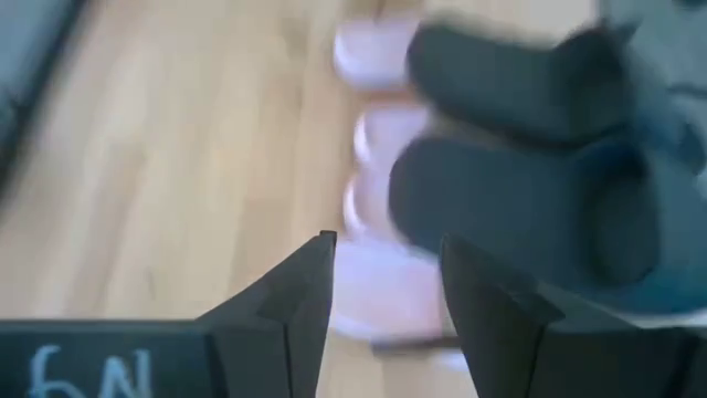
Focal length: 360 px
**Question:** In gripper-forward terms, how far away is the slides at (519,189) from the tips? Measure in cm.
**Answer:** 13.3 centimeters.

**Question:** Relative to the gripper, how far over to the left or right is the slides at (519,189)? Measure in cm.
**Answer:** Right 10.1 centimeters.

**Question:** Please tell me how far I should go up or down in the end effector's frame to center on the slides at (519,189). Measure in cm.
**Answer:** Down 2.4 centimeters.

